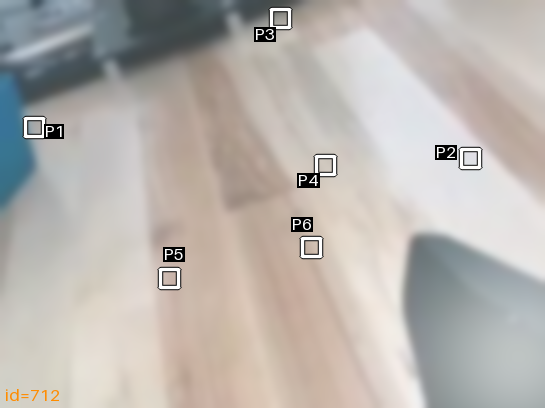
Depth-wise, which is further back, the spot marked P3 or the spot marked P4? The spot marked P3 is further away.
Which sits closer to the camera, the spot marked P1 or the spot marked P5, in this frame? It's the spot marked P5.
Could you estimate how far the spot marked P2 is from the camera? The depth is 47.6 centimeters.
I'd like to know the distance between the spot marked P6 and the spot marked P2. I get 9.5 centimeters.
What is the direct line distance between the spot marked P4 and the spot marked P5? approx 11.0 centimeters
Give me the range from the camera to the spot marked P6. Close to 44.8 centimeters.
